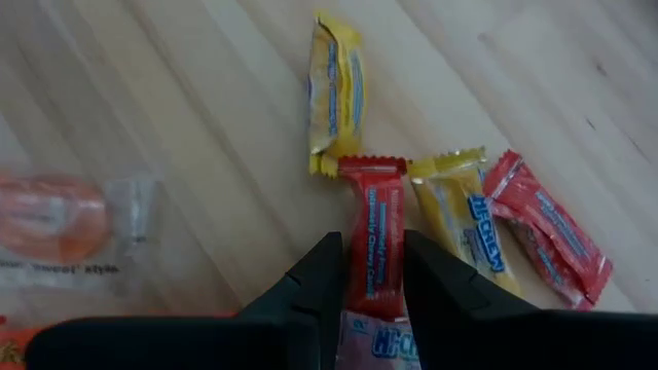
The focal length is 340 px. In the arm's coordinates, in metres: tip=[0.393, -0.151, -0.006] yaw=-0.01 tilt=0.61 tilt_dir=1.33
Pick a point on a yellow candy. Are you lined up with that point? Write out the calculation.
Yellow candy: at (336, 81)
Where the gripper would land if lowered straight down: (363, 243)
Gap right in the image ≈ -0.012 m
Gap up in the image ≈ 0.052 m
Image right, in the arm's axes = (cos(yaw), sin(yaw)) = (cos(-0.01), sin(-0.01)) = (1.000, -0.010)
Image up, in the arm's axes = (-sin(yaw), cos(yaw)) = (0.010, 1.000)
Move = gap right * image right + gap up * image up = -0.012 * (1.000, -0.010) + 0.052 * (0.010, 1.000) = (-0.011, 0.052) m
Goal = tip + move = (0.393, -0.151) + (-0.011, 0.052) = (0.382, -0.099) m
Length of the move = sqrt((-0.011)^2 + 0.052^2) = 0.053 m
Lined up (within 0.02 m)? 0.053 >= 0.02, so no
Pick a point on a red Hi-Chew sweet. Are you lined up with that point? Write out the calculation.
Red Hi-Chew sweet: at (574, 267)
Where the gripper would land if lowered straight down: (363, 243)
Gap right in the image ≈ 0.076 m
Gap up in the image ≈ -0.007 m
Image right, in the arm's axes = (cos(yaw), sin(yaw)) = (cos(-0.01), sin(-0.01)) = (1.000, -0.010)
Image up, in the arm's axes = (-sin(yaw), cos(yaw)) = (0.010, 1.000)
Move = gap right * image right + gap up * image up = 0.076 * (1.000, -0.010) + (-0.007) * (0.010, 1.000) = (0.076, -0.008) m
Goal = tip + move = (0.393, -0.151) + (0.076, -0.008) = (0.469, -0.159) m
Length of the move = sqrt(0.076^2 + (-0.008)^2) = 0.076 m
Lined up (within 0.02 m)? 0.076 >= 0.02, so no
